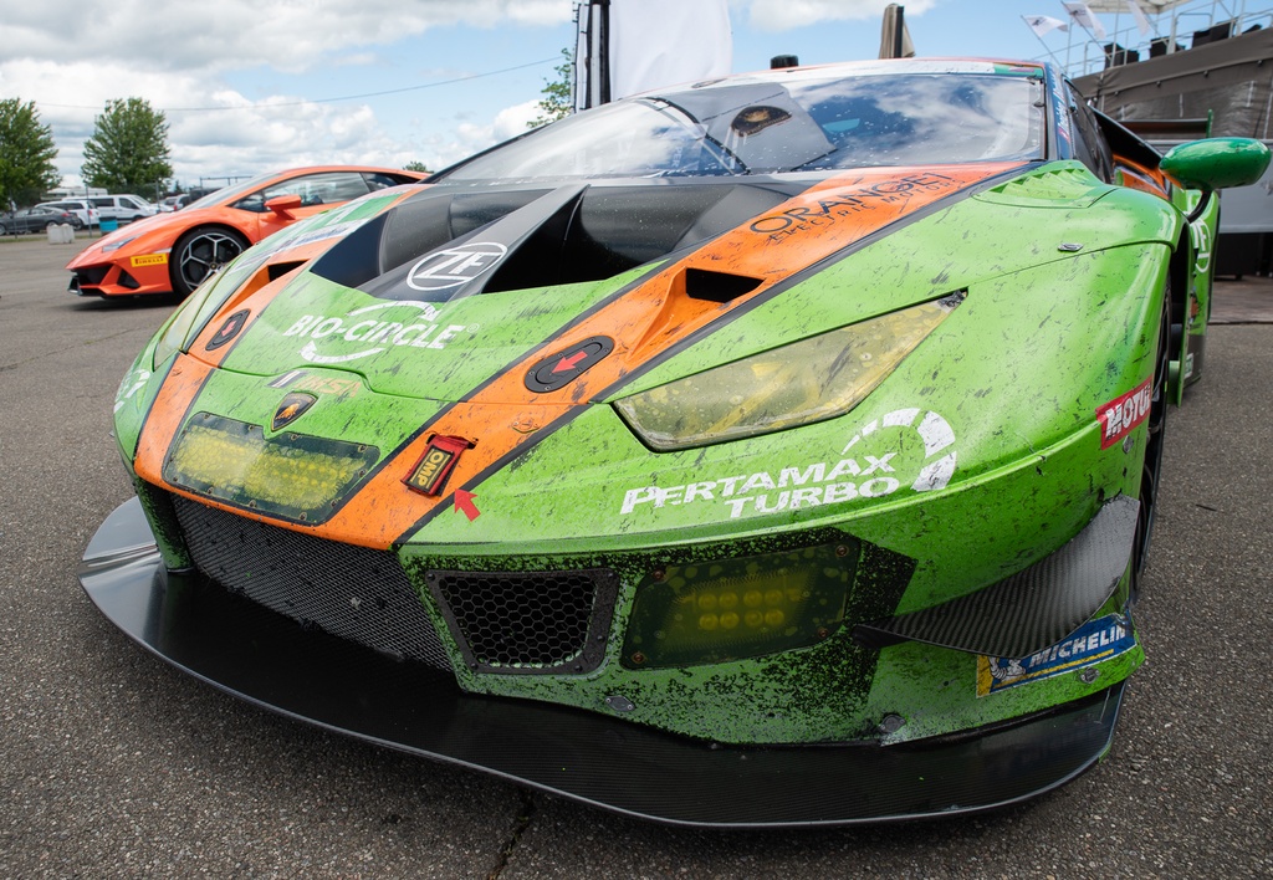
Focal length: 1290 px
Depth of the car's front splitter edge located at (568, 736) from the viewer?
~211.3 centimeters
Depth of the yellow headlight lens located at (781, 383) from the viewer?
~214.5 centimeters
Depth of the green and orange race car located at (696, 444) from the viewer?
~208.2 centimeters
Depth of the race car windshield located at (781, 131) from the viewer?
~318.9 centimeters
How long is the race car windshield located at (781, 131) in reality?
~151.4 centimeters
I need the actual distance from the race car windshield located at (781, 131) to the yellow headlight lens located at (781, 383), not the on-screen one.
~124.6 centimeters
